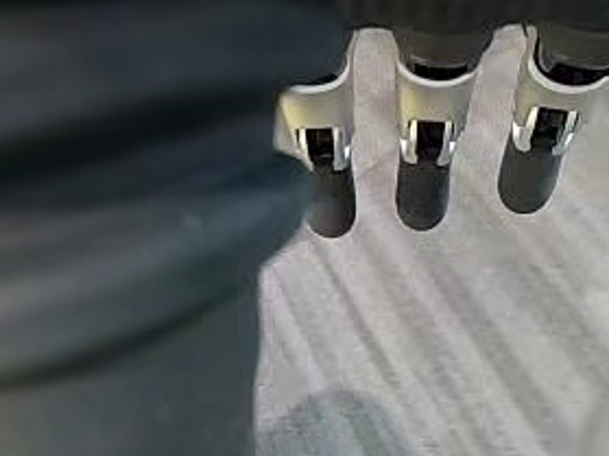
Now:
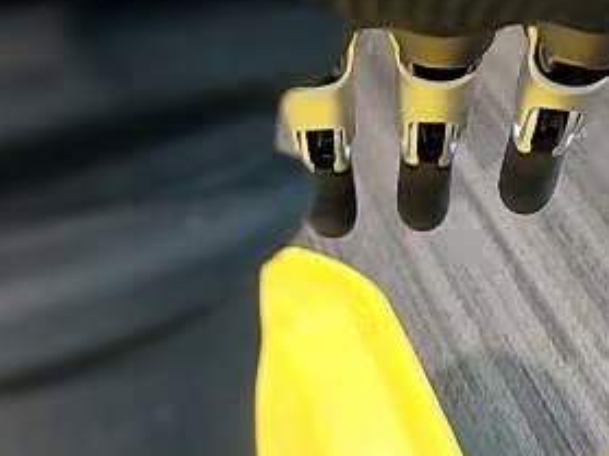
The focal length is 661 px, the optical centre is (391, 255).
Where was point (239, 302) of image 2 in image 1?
on the gripper
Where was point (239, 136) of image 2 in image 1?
on the gripper
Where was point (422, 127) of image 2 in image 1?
on the gripper
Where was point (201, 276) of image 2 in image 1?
on the gripper
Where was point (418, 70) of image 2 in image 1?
on the gripper
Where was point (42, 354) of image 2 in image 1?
on the gripper
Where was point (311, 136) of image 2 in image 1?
on the gripper
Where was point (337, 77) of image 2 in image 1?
on the gripper
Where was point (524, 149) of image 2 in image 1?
on the gripper
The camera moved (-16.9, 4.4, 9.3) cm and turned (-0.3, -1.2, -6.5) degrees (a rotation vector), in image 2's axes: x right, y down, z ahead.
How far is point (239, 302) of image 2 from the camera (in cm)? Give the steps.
Match in image 1: it moves with the camera, so can't triangulate
Depth by eye ≈ 6.2 cm
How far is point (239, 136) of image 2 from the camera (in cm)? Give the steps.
Match in image 1: it moves with the camera, so can't triangulate
Depth by eye ≈ 5.9 cm
